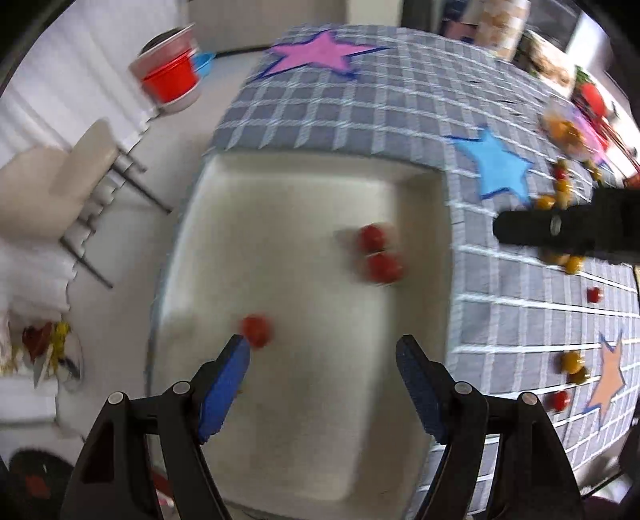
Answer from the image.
For this image, is the spot at (348, 386) less than 71 millimetres away from the camera? Write 1 for yes and 0 for no.
Answer:
0
Depth estimate for the spot at (391, 202), please. Use mm. Answer in a sentence.
Answer:
From where the picture was taken, the spot at (391, 202) is about 201 millimetres away.
Is the distance from the camera to the white tray near (303, 184) smaller than the distance from the camera to the spot at (319, 331)? Write 1 for yes and 0 for no.
Answer:
0
So how far away from us is the spot at (389, 335) in this picture, in mm? Answer in a sentence.
Answer:
By my estimate, the spot at (389, 335) is 172 millimetres from the camera.
